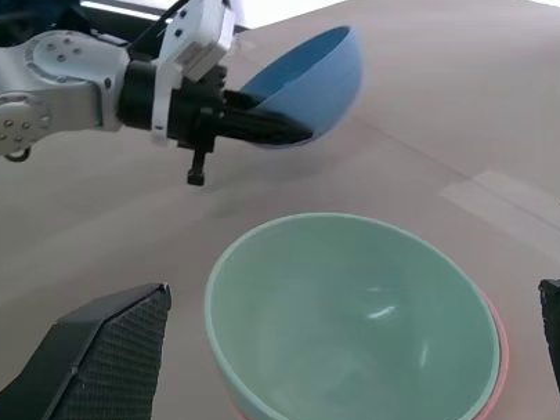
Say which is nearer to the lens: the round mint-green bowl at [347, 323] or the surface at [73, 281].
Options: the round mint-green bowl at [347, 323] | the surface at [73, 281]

the round mint-green bowl at [347, 323]

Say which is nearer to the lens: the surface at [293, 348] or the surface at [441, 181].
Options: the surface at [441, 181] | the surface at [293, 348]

the surface at [293, 348]

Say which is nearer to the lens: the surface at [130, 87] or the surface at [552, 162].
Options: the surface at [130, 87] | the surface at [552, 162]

the surface at [130, 87]

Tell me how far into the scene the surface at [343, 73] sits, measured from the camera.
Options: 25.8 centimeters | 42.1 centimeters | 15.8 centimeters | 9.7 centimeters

42.1 centimeters

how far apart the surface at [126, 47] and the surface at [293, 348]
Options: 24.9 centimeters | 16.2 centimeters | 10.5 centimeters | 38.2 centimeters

24.9 centimeters

